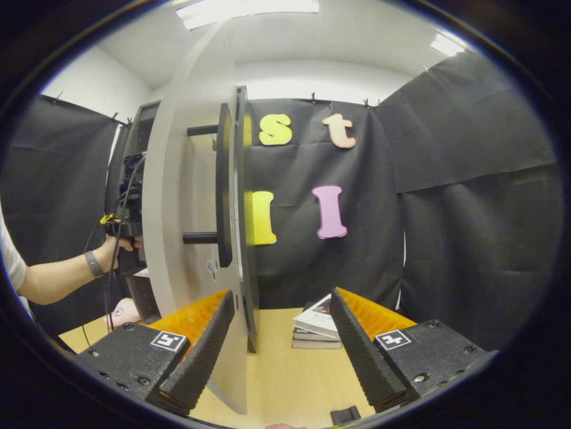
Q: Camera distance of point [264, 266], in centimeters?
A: 93.5
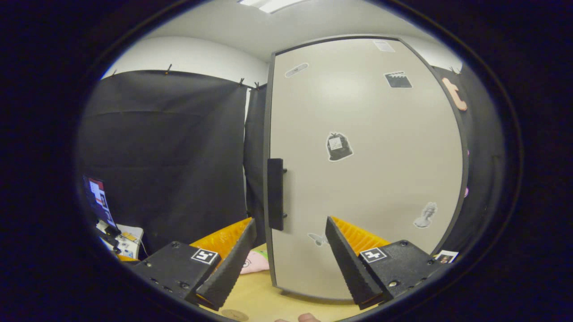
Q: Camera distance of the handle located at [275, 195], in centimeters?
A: 25.6
